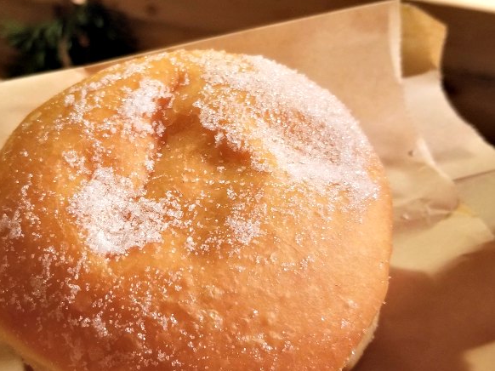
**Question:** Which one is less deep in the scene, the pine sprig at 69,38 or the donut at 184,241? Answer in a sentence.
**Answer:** The donut is closest.

